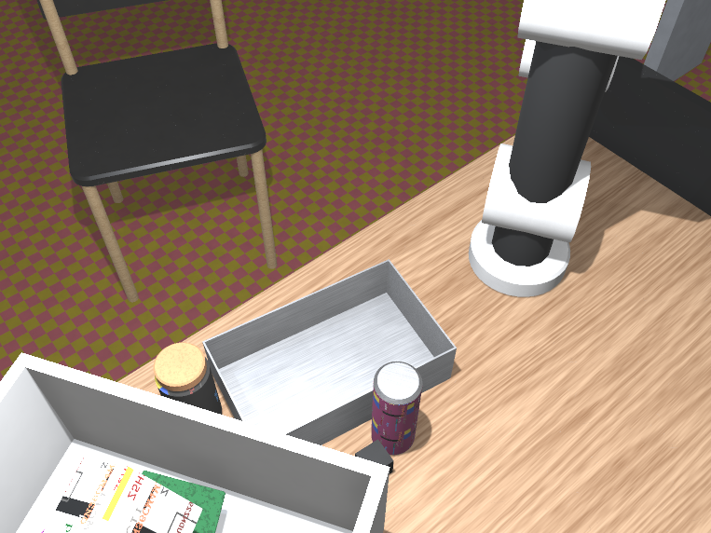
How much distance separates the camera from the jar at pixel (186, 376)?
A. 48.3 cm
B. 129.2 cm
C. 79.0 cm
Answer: C
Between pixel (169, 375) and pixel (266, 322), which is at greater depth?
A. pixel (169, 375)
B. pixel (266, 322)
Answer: B
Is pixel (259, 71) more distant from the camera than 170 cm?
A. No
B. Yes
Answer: B
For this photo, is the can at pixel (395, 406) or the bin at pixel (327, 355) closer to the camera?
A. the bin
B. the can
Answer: B
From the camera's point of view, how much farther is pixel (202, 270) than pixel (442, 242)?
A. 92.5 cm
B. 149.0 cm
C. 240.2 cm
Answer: A
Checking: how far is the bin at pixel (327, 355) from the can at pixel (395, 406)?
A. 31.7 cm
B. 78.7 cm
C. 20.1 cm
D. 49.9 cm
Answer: C
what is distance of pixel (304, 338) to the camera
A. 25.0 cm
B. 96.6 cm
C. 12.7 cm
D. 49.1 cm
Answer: B
